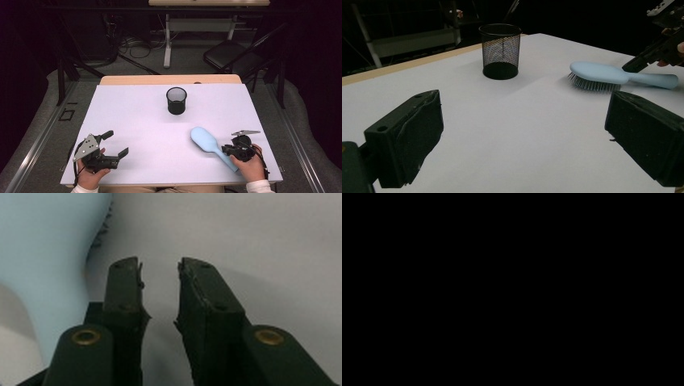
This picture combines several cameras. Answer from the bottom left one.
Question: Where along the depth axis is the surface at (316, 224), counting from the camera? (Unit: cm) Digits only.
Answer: 13.3

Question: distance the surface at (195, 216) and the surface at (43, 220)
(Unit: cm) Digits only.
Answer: 6.2

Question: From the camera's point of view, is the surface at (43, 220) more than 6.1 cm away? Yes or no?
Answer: yes

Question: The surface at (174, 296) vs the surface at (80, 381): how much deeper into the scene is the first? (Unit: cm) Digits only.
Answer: 7.1

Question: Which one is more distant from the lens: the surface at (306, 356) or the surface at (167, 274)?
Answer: surface at (167, 274)

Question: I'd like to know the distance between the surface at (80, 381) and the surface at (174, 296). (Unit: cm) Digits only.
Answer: 7.4

